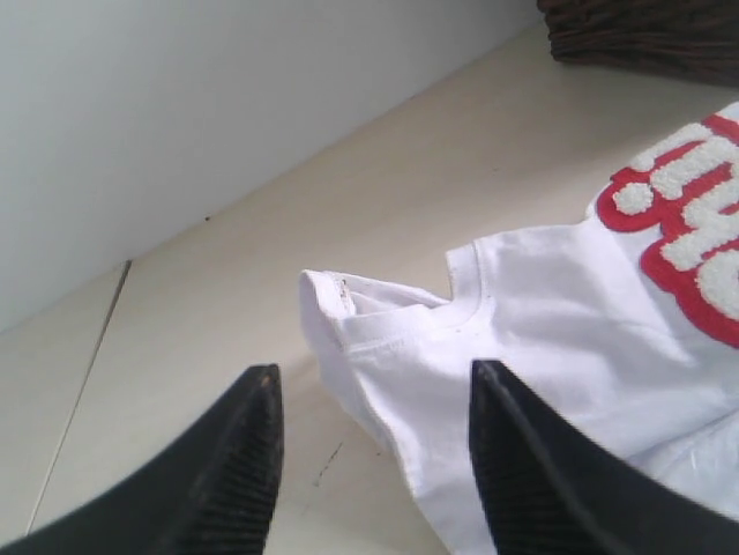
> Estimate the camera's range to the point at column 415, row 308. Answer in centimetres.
approx. 28.5 centimetres
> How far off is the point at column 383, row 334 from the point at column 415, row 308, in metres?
approx. 0.022 metres
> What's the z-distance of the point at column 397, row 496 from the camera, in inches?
approx. 11.7 inches
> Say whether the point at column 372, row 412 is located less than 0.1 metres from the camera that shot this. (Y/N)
N
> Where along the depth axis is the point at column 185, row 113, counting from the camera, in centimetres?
approx. 61.7 centimetres
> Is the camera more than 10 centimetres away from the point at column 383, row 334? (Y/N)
Y
